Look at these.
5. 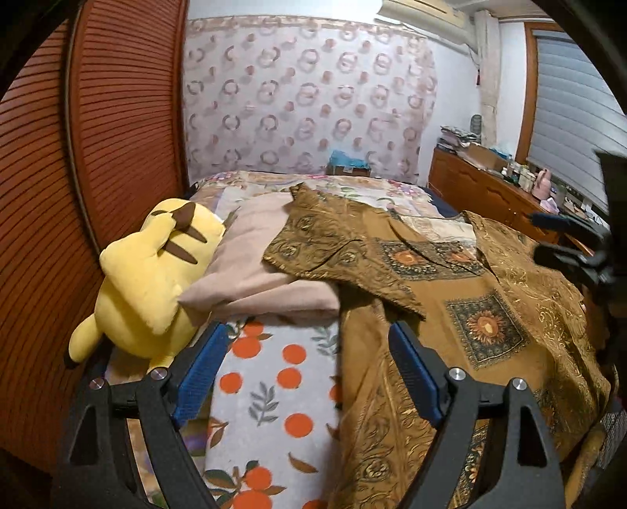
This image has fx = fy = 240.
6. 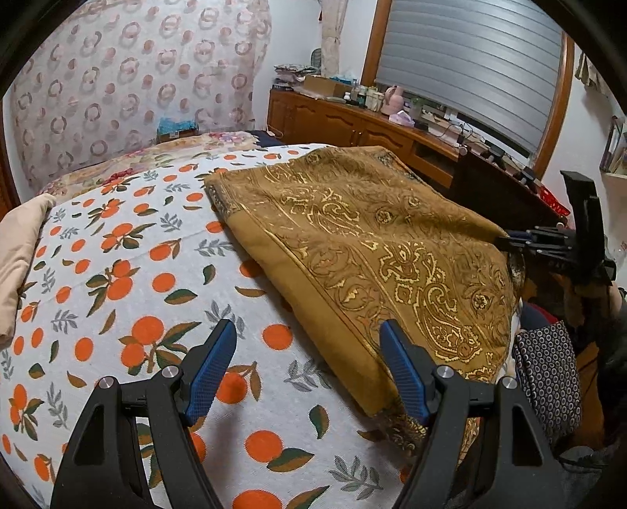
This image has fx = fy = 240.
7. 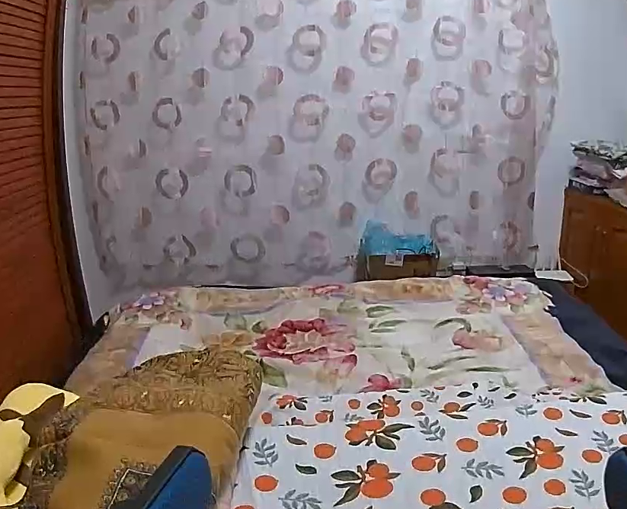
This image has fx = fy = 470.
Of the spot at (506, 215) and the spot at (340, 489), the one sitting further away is the spot at (506, 215).
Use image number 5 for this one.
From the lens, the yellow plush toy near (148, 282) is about 33.1 cm away.
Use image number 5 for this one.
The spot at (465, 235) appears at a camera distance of 38.4 cm.
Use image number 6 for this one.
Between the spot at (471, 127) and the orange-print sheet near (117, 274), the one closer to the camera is the orange-print sheet near (117, 274).
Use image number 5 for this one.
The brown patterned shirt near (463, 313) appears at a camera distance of 23.8 cm.
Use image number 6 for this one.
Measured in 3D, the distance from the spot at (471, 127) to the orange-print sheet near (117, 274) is 176.9 cm.
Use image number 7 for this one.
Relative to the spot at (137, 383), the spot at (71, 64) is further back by 146.5 cm.
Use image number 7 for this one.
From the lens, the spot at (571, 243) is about 208.4 cm away.
